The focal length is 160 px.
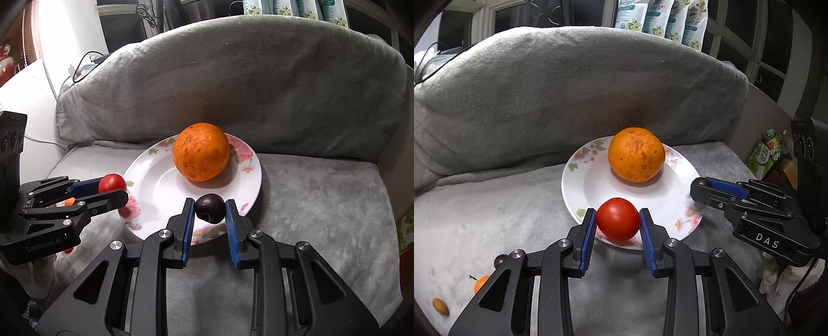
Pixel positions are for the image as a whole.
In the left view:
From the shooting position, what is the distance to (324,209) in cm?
13.8

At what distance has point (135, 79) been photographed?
0.636 ft

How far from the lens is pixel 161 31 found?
0.865 feet

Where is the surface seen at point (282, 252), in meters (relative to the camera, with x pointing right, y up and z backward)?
(0.039, -0.046, -0.067)

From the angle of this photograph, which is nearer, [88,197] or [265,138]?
[88,197]

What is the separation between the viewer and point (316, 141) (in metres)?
0.180

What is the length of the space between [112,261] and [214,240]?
111 millimetres

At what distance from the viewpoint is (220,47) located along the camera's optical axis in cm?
14.6

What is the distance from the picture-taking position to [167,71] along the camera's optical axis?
0.181 metres

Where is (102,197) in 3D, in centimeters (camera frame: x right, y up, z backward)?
(-9.4, -3.1, -11.8)

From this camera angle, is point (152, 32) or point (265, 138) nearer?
point (265, 138)

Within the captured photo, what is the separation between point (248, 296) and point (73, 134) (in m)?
0.572

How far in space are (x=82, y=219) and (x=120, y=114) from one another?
0.223 m

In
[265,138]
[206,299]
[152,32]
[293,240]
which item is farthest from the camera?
[152,32]

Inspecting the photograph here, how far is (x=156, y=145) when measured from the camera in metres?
0.243

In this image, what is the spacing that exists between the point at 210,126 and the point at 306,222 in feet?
0.507

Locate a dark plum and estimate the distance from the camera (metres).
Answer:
(209, 208), 0.112 metres

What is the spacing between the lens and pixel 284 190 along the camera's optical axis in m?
0.172
